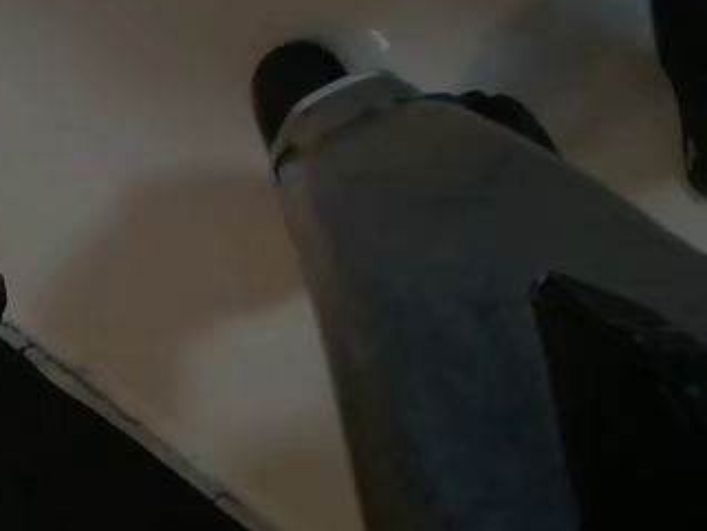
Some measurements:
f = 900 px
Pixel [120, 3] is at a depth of 572 mm.
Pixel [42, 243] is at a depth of 615 mm.
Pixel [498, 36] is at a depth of 600 mm.
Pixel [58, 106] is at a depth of 591 mm.
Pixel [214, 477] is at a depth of 666 mm.
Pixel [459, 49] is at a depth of 598 mm.
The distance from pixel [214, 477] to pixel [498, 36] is 371 mm.
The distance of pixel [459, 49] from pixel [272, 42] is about 123 mm.
